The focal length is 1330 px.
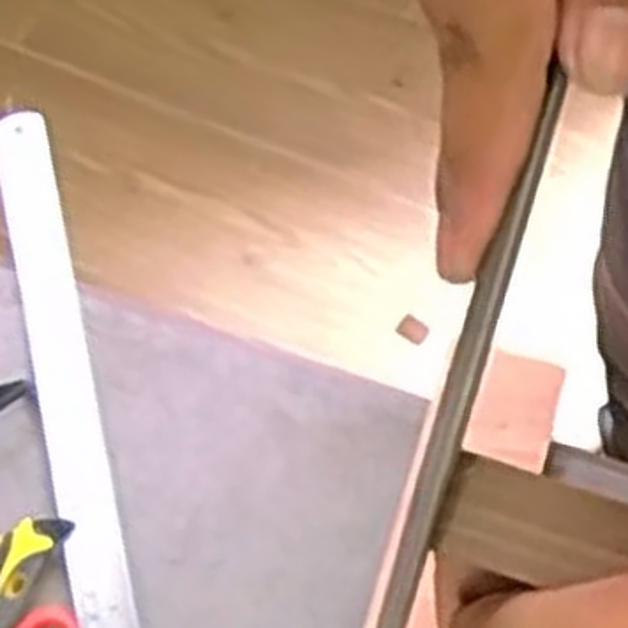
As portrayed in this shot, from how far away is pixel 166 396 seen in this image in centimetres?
66.2

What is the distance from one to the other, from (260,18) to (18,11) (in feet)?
0.836

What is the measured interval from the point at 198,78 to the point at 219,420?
78.8 centimetres

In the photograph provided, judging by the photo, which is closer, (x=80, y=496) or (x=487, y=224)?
(x=487, y=224)

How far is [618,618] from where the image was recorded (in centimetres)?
24.4

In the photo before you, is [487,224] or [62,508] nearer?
[487,224]

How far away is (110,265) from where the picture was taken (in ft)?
4.272

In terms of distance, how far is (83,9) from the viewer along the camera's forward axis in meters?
1.411

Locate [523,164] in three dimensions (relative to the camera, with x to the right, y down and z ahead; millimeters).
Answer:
(41, -30, 261)

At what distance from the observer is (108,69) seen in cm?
137.6

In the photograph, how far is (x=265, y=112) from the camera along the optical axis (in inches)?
53.44

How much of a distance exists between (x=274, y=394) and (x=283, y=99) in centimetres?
75.0

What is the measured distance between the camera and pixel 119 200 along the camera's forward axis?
52.11 inches

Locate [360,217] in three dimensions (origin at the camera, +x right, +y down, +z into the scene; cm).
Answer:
(4.7, -9.6, 131.6)

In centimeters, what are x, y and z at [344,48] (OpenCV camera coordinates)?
(3.2, -27.7, 137.1)

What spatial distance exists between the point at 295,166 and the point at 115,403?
71.1 centimetres

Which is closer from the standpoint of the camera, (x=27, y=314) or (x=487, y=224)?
(x=487, y=224)

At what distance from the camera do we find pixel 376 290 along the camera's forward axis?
4.222 ft

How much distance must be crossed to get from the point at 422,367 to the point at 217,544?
629mm

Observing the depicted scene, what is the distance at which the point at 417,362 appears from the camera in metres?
1.249

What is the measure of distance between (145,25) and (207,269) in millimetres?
286
